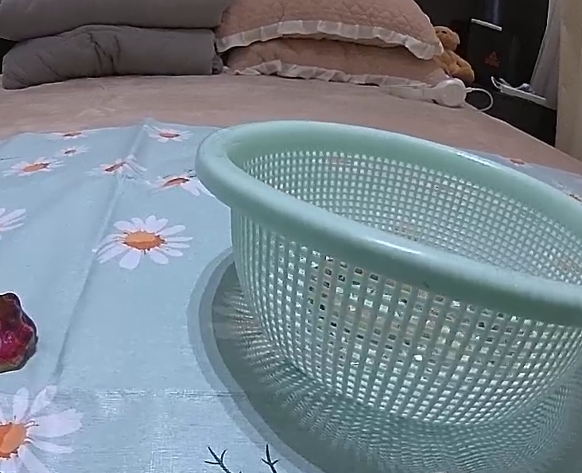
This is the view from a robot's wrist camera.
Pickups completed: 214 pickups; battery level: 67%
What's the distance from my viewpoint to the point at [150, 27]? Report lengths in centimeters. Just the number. 121.1
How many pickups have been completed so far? 214 pickups
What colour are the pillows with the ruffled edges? The ruffled pillows are a dusty pink with pale trim.
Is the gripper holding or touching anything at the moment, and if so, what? Nothing that can be seen.
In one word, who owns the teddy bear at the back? Unknown
